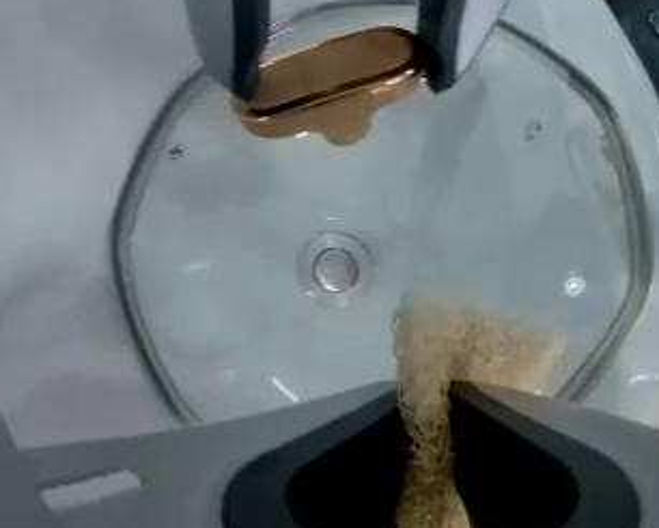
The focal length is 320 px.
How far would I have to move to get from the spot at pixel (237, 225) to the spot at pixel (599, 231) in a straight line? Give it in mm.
241 mm or so.

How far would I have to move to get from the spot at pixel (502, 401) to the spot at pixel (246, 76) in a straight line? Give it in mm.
129 mm or so.

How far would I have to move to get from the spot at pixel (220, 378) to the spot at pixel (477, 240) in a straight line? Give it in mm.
196 mm or so.

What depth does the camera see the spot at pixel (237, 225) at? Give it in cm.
The camera is 24.8 cm from the spot at pixel (237, 225).

